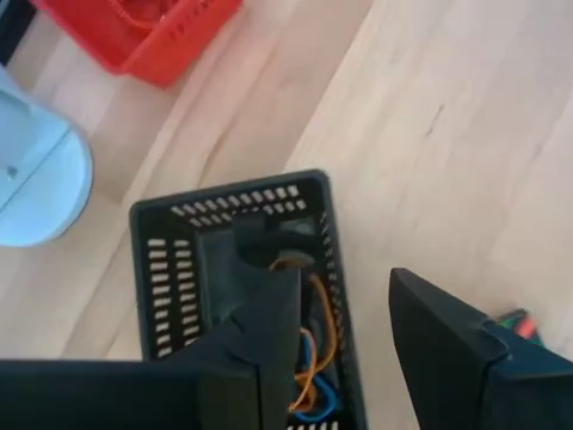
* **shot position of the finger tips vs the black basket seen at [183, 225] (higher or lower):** lower
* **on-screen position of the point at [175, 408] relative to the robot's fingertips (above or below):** below
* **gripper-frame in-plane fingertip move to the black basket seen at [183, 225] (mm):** 89 left; 31 down
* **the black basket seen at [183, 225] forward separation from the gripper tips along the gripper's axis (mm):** 130
